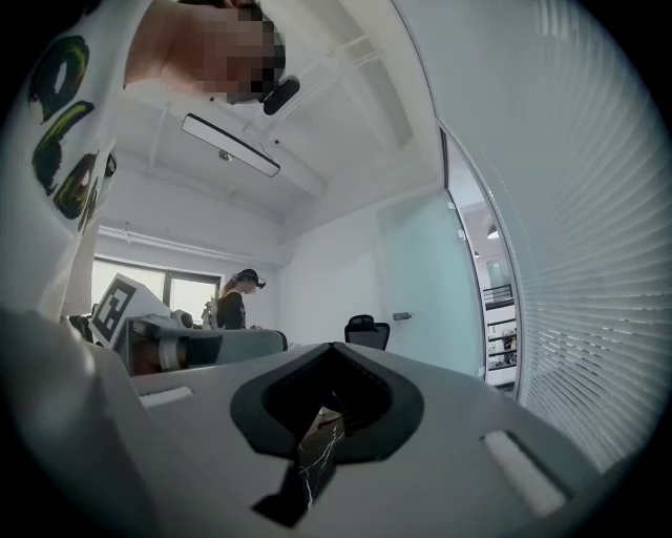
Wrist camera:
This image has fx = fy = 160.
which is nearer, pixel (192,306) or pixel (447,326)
pixel (447,326)
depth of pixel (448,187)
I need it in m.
1.53
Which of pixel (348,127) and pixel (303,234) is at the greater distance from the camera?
pixel (303,234)
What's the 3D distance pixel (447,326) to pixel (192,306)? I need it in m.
3.80
